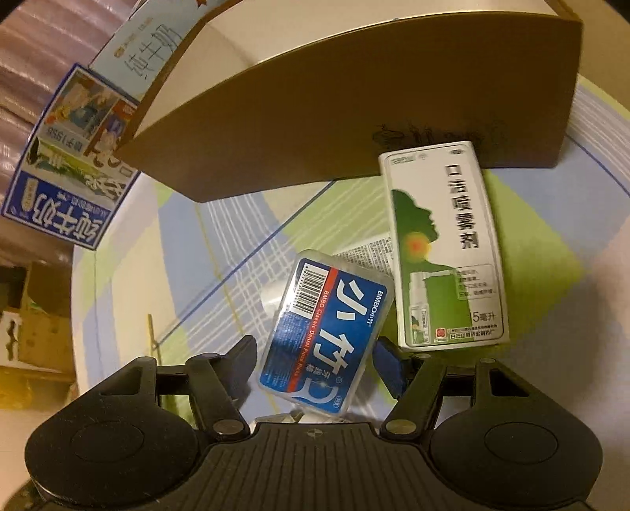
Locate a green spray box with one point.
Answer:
(445, 244)

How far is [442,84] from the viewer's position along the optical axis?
0.111 meters

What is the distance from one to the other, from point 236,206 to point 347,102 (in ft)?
0.553

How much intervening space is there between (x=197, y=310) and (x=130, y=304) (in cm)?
14.9

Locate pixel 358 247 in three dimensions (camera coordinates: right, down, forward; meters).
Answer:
(0.028, -0.016, 0.185)

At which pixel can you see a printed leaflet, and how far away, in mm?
(366, 251), 183 mm

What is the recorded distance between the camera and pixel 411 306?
0.136 m

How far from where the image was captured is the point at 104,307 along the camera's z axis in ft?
1.241

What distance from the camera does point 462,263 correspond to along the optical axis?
0.427 ft

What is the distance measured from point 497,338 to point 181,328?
0.269 meters

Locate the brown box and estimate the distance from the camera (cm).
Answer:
[354, 118], 15.0 cm

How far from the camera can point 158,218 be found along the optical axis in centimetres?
34.9

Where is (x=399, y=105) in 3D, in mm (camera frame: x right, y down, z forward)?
(44, -88, 132)

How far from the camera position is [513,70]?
0.086 meters

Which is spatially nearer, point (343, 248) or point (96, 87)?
point (343, 248)

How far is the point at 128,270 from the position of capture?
35.8 cm

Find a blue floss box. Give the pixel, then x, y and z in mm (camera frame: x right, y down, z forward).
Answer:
[326, 333], at (6, 30, 140)

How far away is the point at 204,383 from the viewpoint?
77 mm

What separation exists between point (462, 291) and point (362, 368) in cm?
6.1

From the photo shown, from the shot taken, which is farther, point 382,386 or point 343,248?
point 343,248

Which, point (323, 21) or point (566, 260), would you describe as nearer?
point (566, 260)
